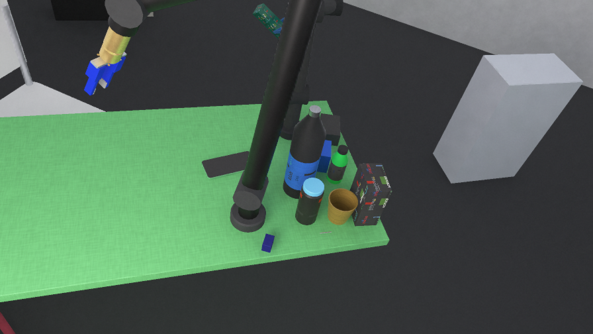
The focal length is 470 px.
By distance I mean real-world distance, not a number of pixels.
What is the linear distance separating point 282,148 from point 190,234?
43.3cm

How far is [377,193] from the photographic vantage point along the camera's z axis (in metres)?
1.24

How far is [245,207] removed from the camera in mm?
1203

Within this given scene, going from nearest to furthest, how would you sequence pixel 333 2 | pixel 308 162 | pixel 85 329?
pixel 308 162, pixel 333 2, pixel 85 329

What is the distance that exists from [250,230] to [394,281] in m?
1.07

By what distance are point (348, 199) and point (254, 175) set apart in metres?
0.34

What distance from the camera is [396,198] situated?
96.59 inches

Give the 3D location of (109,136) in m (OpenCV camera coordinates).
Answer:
(-0.577, -0.093, 1.437)

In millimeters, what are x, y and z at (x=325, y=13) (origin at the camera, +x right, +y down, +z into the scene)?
(89, -463, 1405)

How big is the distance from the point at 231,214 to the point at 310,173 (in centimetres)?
24.4

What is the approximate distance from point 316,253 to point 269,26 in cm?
91.4

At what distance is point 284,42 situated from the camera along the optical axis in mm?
859

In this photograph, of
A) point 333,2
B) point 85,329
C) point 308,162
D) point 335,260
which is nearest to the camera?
point 308,162

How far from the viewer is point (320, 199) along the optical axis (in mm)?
1242

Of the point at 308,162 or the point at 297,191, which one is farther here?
the point at 297,191

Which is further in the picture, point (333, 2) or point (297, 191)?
point (333, 2)

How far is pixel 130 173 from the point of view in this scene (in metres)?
1.35

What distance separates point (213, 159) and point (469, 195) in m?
1.66

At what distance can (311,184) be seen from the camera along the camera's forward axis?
1.23 meters

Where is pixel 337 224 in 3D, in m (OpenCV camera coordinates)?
(0.119, 0.164, 1.334)

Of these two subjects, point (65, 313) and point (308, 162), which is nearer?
point (308, 162)

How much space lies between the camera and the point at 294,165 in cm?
128.9

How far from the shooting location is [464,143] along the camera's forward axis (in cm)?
243.7
